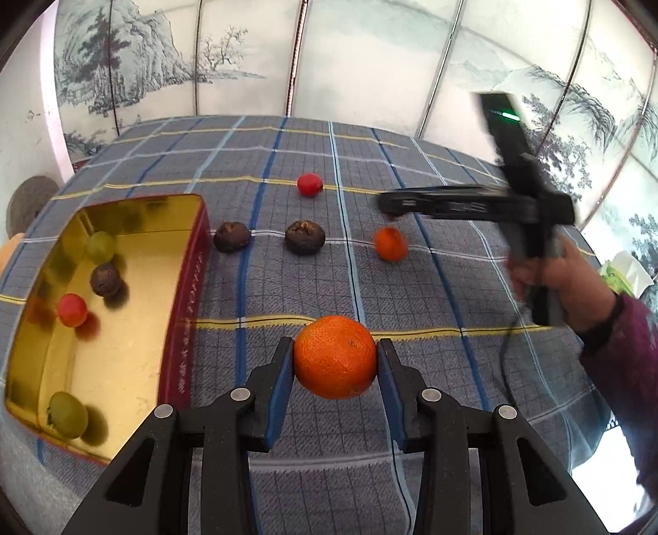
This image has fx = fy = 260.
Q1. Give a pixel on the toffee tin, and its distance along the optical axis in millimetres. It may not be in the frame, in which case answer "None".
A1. (186, 311), 171 millimeters

